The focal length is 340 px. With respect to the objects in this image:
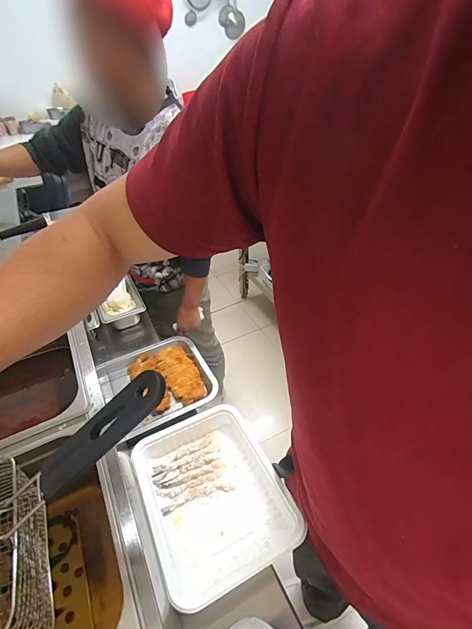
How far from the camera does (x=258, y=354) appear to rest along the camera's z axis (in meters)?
1.796

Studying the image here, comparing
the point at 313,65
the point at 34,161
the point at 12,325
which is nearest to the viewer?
the point at 313,65

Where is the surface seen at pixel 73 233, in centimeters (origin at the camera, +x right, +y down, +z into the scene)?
(-14.6, -7.3, 30.4)

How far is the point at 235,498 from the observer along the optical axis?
548mm

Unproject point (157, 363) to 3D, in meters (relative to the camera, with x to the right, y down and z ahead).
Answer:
(-0.172, 0.107, 0.742)

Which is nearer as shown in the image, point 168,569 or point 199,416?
point 168,569

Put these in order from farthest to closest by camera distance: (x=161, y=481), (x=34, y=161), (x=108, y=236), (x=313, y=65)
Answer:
1. (x=34, y=161)
2. (x=161, y=481)
3. (x=108, y=236)
4. (x=313, y=65)

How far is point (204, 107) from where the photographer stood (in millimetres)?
235

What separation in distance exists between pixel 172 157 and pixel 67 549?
1.697 ft

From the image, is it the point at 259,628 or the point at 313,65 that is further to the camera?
the point at 259,628

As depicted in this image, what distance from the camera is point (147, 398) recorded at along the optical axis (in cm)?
28.2

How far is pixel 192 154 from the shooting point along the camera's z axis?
0.255 meters

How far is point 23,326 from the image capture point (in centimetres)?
28.8

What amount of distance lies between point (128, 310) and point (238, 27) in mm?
2380

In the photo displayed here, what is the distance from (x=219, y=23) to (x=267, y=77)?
2.572 m

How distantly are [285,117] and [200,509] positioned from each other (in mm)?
552

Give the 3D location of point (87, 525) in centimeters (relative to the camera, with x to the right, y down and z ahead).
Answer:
(-21.1, 29.9, 47.9)

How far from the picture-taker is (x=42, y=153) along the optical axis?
88.9 cm

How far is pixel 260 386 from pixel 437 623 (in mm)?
1401

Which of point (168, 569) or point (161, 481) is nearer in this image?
point (168, 569)

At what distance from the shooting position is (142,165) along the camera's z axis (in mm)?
286

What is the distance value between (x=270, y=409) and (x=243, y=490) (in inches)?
40.97

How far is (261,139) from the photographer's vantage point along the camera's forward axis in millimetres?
218
